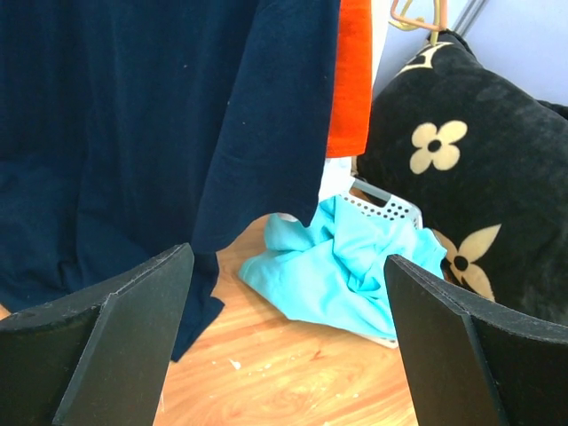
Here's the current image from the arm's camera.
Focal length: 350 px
<question>Compare the depth of the point at <47, 314> and the point at <515, 87>. Which is farther?</question>
<answer>The point at <515, 87>.</answer>
<question>Compare the depth of the point at <148, 376> and the point at <417, 85>. Which is farther?</question>
<answer>The point at <417, 85>.</answer>
<question>Compare the depth of the point at <231, 218> and the point at <423, 57>. Which is farther?</question>
<answer>The point at <423, 57>.</answer>
<question>Tell me how far into the scene the point at <330, 74> sits, measured from the camera. I need it in centimeters. A rough figure will do.</question>
<answer>Approx. 25 cm.</answer>
<question>Let me check the distance from the point at <47, 314> to the point at <148, 376>. I need it in centimeters. A rough figure will do.</question>
<answer>Approx. 5 cm.</answer>
<question>Could you tell me how far apart the point at <417, 85> and the point at <330, 74> really are? I need it in centimeters. A rough figure will do.</question>
<answer>Approx. 53 cm.</answer>
<question>What's the as-the-crow-flies distance from the point at <231, 218> to the point at <423, 57>? I need it in centimeters. A rough figure will do.</question>
<answer>Approx. 64 cm.</answer>
